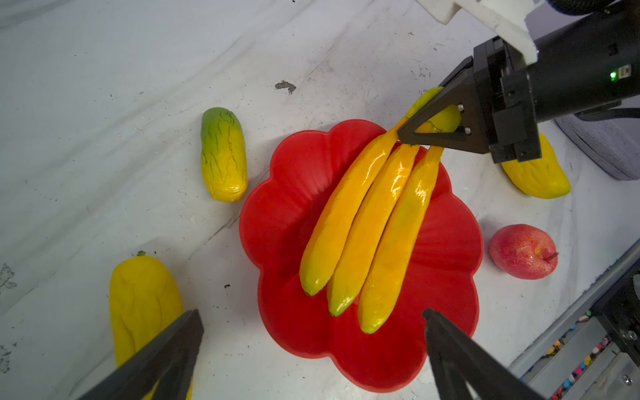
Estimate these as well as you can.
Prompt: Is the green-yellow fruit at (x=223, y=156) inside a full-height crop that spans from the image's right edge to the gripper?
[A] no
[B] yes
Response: A

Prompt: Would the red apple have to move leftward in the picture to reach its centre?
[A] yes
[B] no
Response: A

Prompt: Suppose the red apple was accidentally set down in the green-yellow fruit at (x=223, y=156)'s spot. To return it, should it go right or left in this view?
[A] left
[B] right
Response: B

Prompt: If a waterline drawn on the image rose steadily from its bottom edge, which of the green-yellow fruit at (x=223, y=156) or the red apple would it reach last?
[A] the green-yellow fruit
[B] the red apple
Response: A

